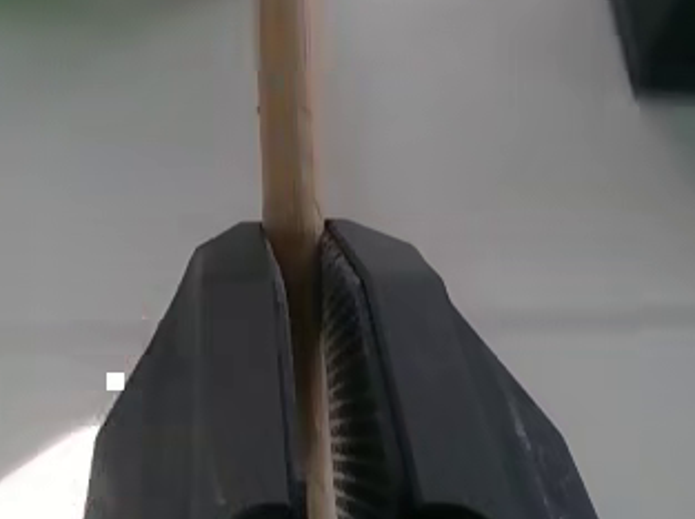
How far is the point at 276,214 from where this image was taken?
94 millimetres

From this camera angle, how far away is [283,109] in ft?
0.308

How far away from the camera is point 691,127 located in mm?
343

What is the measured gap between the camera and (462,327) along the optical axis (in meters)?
0.076

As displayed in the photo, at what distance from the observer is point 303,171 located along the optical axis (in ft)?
0.310

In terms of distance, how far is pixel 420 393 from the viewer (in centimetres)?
6.9

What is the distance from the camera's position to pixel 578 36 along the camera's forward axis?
0.368 m

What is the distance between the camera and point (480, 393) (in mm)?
70

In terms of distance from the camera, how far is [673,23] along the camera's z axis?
33.2cm
